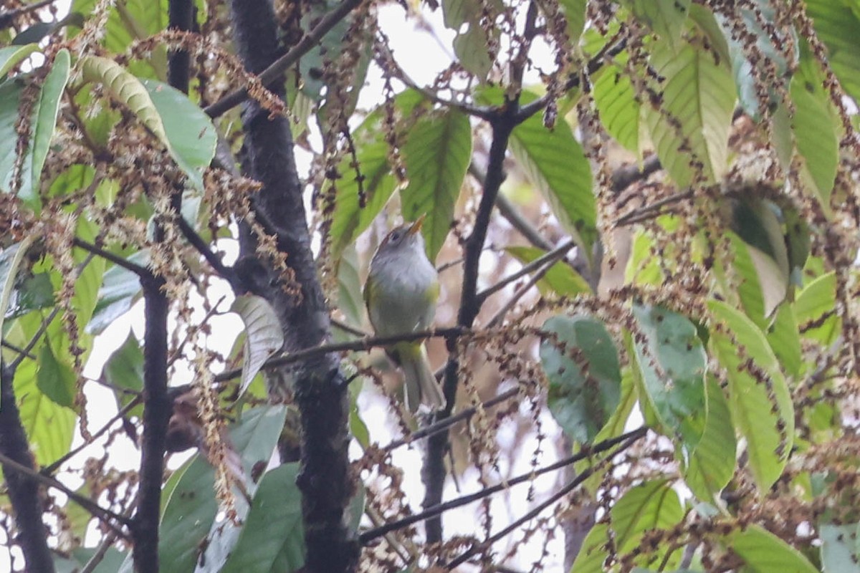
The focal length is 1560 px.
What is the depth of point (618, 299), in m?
0.85
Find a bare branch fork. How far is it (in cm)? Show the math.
Position in the image: (508, 485)
Edges: (358, 538), (645, 433)
Span in pixels = √((645 - 358)² + (538 - 433)²) = 306 px
True span ≈ 17.1 cm
Distance from the camera = focal length · true span / span in pixels = 1560 · 17.1 / 306 = 87.2 cm
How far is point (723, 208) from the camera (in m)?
0.93
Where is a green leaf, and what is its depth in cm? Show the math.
Position in the image: (754, 392)
Edges: (723, 302), (778, 476)
Span in pixels = √((778 - 723)² + (476 - 302)²) = 182 px
True span ≈ 10.7 cm
Distance from the camera = focal length · true span / span in pixels = 1560 · 10.7 / 182 = 91.7 cm
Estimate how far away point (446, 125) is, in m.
1.00
